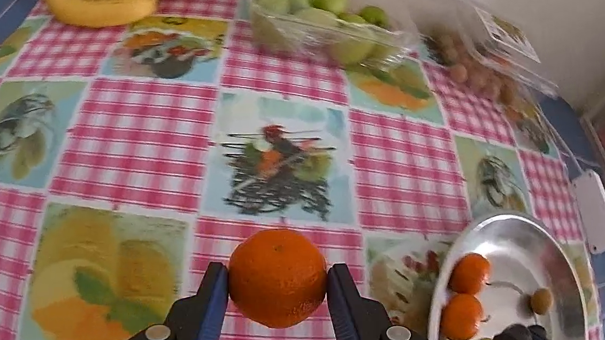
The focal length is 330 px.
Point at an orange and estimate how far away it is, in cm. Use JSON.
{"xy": [277, 277], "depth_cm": 11.3}
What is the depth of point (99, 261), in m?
0.202
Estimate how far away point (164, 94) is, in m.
0.278
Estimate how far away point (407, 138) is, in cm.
30.8
